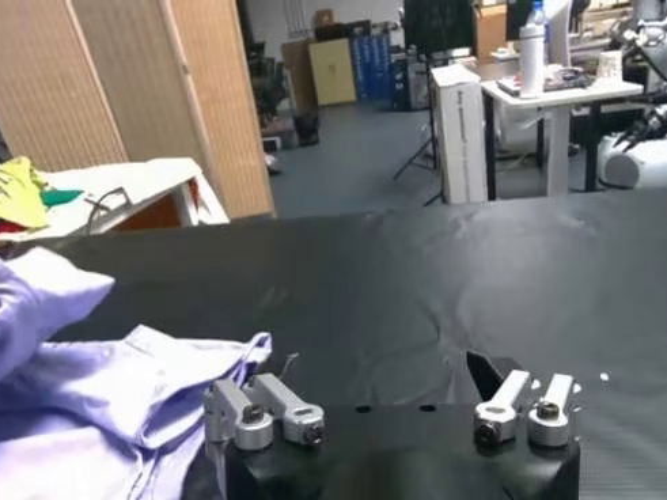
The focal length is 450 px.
Q1. So how far is point [626, 171] from the shirt at [76, 381] (m)? Number only.
A1. 2.9

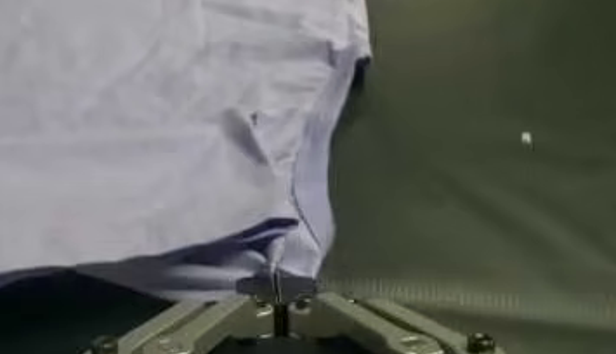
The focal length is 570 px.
Q2. So how far is point [512, 203] from the T-shirt at [89, 82] (m)? Number only.
A2. 0.2

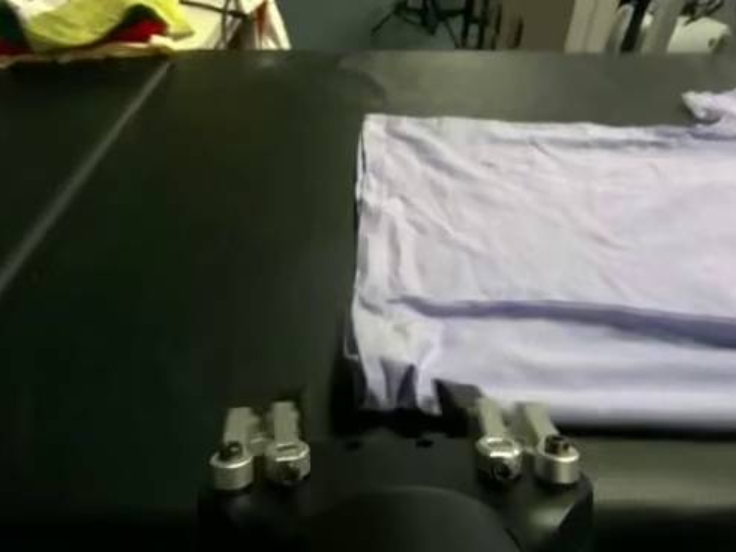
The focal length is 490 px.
Q3. So how far is point [390, 425] from the shirt at [598, 225] (m)? Number only.
A3. 0.2

